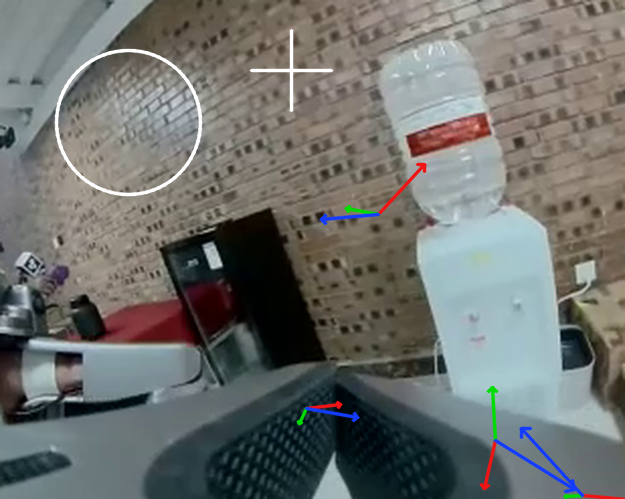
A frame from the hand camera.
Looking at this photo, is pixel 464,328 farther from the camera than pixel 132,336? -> no
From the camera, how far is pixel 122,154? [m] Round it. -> about 1.8m
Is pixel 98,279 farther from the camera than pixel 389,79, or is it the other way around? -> pixel 98,279
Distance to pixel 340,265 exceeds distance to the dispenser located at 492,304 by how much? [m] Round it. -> about 0.8m
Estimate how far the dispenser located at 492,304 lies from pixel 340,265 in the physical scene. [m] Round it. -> about 0.8m
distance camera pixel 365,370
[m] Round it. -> about 1.5m
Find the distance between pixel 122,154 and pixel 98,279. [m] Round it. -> about 1.2m
